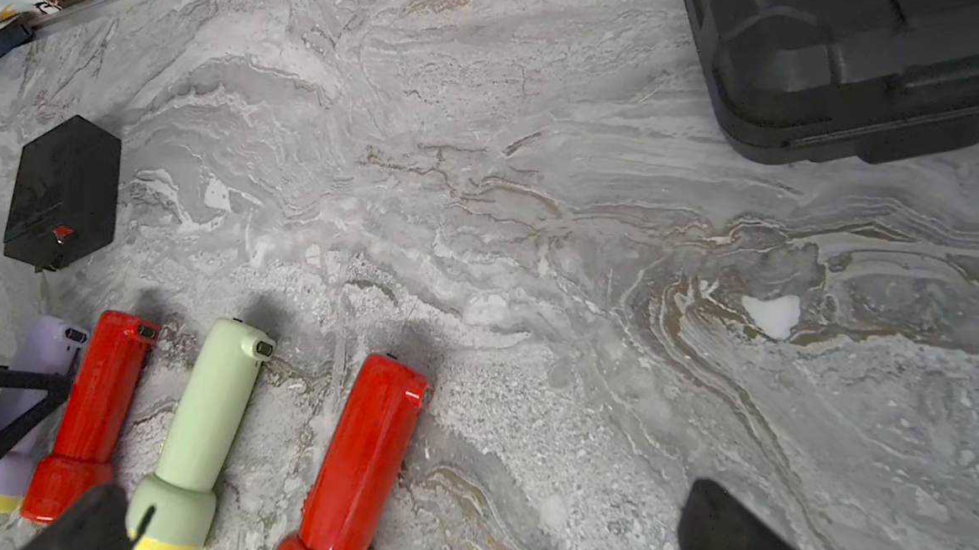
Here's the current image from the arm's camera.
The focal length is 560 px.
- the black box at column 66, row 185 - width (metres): 0.083
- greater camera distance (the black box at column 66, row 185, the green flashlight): black box
